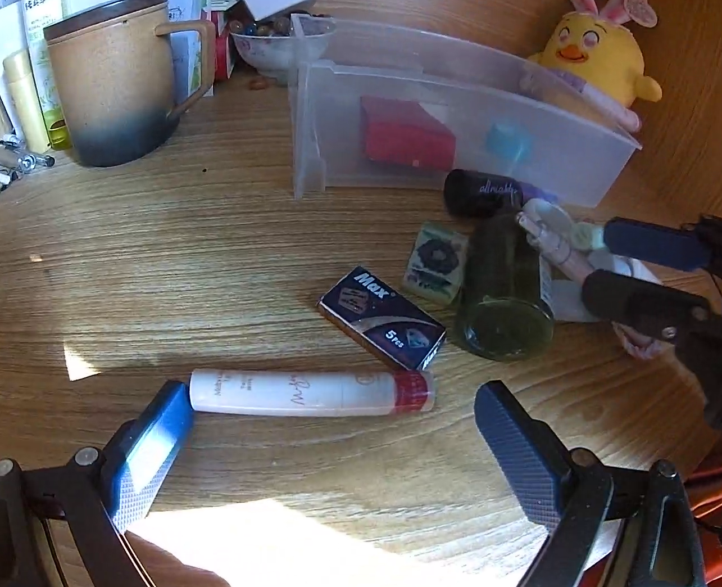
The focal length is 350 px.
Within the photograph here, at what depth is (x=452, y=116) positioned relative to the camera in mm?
160

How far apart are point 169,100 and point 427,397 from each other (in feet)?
0.772

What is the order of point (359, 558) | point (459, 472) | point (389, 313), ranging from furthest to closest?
point (389, 313) → point (459, 472) → point (359, 558)

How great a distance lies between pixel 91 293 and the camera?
0.415 feet

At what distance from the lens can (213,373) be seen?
0.105 m

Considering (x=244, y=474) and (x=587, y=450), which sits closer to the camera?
(x=587, y=450)

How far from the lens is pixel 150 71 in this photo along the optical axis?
150mm

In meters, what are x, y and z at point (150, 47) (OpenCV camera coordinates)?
(-0.123, -0.149, 0.138)

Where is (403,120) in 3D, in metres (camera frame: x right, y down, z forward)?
(0.023, -0.088, 0.159)

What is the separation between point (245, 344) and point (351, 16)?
0.395 m

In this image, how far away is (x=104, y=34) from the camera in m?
0.109

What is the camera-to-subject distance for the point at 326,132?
0.519ft

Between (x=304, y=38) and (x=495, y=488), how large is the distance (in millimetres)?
233

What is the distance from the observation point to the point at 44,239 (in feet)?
0.453

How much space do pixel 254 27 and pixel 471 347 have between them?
32.3 cm

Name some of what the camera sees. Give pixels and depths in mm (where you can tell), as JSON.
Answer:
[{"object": "red box", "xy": [405, 137], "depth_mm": 169}, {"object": "clear plastic bin", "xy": [587, 148]}, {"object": "green bottle", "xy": [503, 289], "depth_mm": 117}, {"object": "yellow plush chick", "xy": [599, 58]}, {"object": "brown mug", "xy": [110, 92], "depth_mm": 139}, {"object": "red cap", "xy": [413, 392], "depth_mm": 113}]

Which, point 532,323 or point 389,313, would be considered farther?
point 389,313

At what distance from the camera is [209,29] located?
0.475ft
